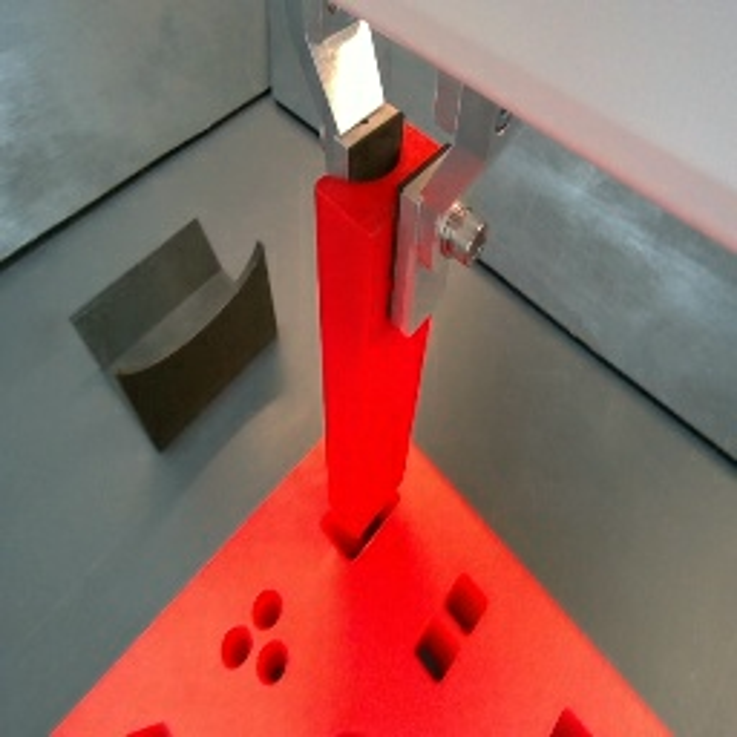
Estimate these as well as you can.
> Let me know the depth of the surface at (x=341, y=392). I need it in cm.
17.3 cm.
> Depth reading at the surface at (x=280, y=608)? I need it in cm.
24.9 cm.
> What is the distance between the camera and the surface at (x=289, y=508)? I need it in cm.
26.2 cm.
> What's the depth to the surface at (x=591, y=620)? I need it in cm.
28.2 cm.
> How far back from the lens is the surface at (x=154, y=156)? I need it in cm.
48.3 cm.
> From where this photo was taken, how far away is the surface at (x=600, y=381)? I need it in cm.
36.5 cm.
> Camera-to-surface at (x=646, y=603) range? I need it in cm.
28.7 cm.
